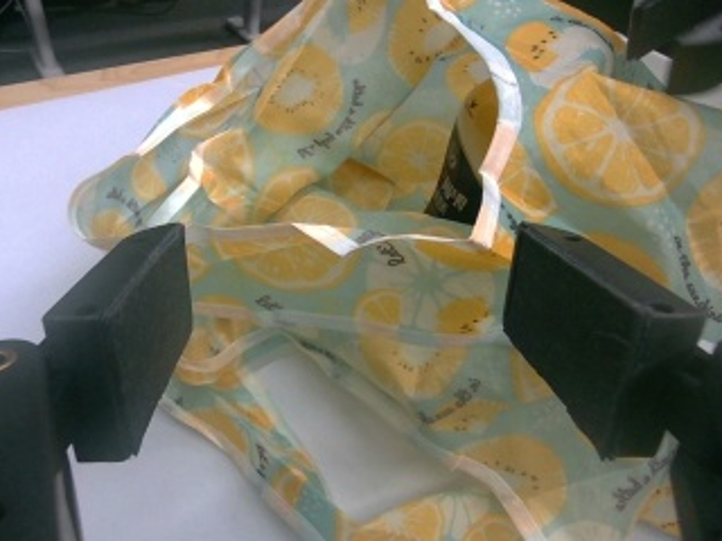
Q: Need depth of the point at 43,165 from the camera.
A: About 31.7 centimeters from the camera.
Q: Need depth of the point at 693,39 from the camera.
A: About 14.0 centimeters from the camera.
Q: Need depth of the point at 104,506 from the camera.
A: About 19.4 centimeters from the camera.
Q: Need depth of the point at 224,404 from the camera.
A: About 22.8 centimeters from the camera.
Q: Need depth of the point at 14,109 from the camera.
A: About 34.8 centimeters from the camera.
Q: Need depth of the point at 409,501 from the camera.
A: About 22.4 centimeters from the camera.
